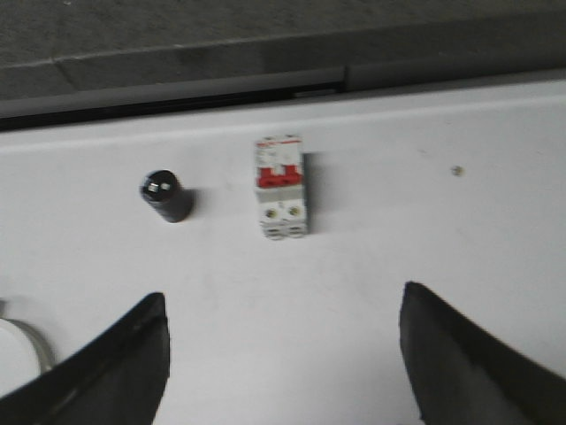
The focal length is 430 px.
> Estimate the depth separation of pixel (191, 14) relative to pixel (142, 315). Give it in cm. Leave out the unit.
24.2
> does the camera sit more than 27cm from pixel (438, 137)
(Y/N)
Y
> Please tell me the depth of pixel (138, 155) as seen from the camera. Give it in cm. Leave out the unit.
40.6
> What distance separates pixel (172, 134) from the camera, in cm? Leave out the unit.
41.2
> hey which is further back, pixel (368, 413) or pixel (325, 156)
pixel (325, 156)
